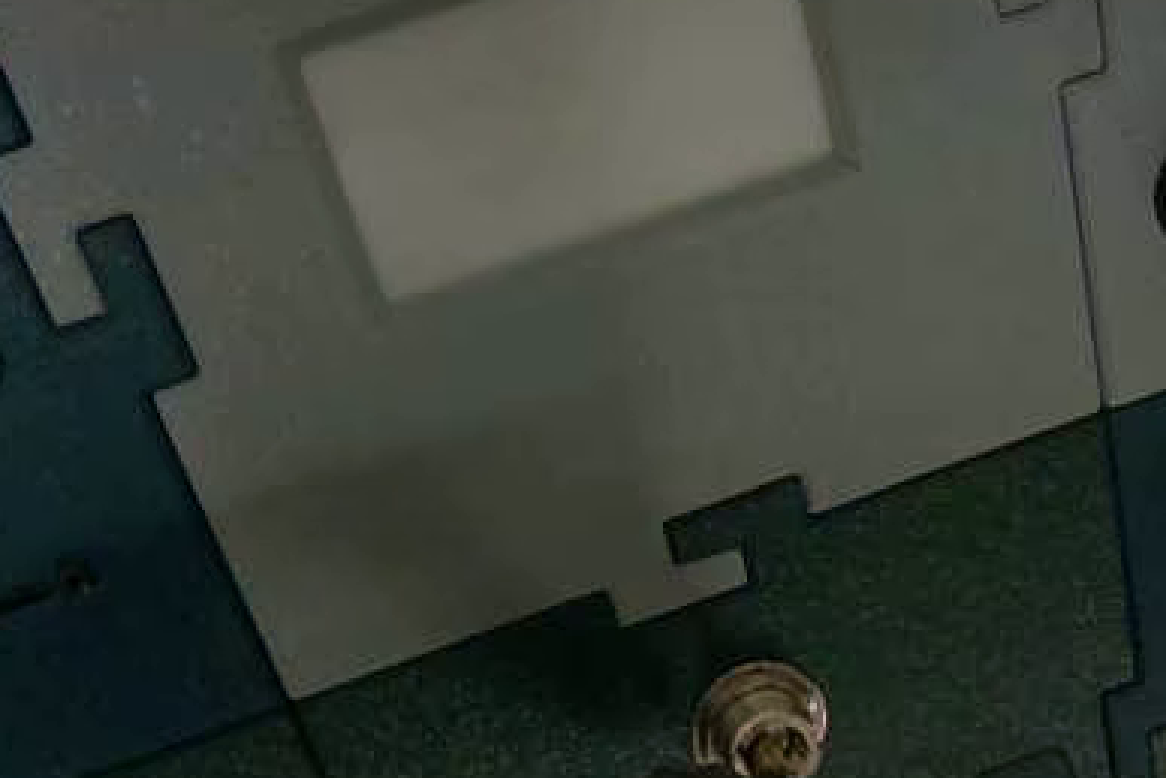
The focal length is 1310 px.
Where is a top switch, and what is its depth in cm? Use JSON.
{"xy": [760, 719], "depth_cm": 15.3}
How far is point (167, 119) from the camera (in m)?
0.122
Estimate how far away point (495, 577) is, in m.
0.145
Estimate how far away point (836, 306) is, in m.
0.142
